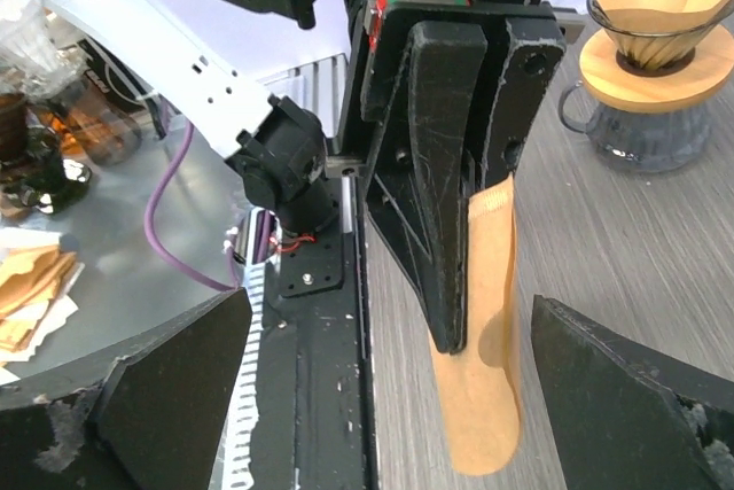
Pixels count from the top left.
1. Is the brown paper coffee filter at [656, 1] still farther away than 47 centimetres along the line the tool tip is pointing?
no
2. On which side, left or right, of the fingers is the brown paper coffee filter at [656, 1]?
I'd say right.
